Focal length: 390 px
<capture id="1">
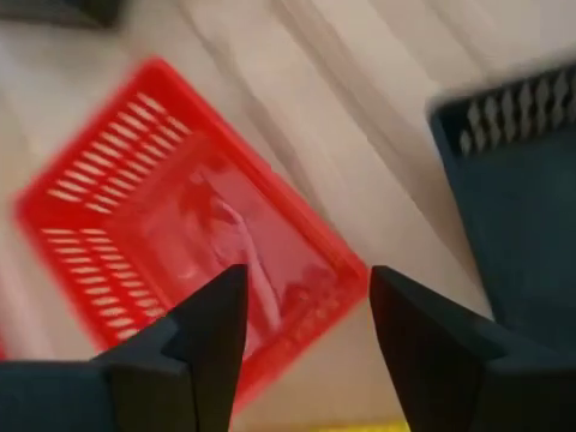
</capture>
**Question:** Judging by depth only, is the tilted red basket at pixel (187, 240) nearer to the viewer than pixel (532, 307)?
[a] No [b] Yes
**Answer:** a

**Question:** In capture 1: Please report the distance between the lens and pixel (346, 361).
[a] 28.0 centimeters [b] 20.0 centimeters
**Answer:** b

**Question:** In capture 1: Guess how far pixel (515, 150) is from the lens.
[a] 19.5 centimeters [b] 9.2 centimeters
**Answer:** a

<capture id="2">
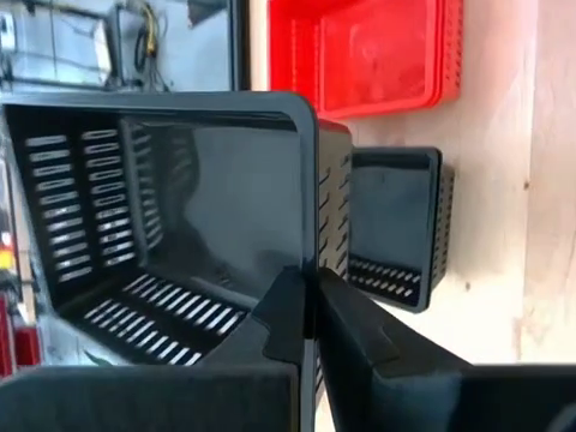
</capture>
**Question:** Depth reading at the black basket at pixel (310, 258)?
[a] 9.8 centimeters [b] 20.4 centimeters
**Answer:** a

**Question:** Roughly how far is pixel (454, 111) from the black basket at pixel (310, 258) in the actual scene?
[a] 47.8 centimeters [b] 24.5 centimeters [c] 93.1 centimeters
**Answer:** b

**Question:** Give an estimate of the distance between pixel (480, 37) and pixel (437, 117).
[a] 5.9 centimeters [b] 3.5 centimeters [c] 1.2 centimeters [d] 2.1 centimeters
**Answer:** a

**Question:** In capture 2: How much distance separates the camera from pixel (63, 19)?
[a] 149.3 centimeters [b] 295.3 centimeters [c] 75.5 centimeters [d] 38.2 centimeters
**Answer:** b

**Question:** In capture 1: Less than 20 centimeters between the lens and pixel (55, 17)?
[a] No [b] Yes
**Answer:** a

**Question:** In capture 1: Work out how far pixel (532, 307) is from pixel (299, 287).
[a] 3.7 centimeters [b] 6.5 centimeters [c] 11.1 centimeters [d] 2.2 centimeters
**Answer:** c

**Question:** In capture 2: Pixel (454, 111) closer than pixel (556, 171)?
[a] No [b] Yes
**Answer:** a

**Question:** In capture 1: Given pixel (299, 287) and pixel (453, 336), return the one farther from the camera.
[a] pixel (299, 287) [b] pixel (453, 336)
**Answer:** a

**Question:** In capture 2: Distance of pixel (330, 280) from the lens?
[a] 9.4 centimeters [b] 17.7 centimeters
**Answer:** a

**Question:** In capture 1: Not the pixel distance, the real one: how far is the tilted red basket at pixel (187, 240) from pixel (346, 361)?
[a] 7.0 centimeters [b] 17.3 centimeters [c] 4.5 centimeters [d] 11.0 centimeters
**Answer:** d

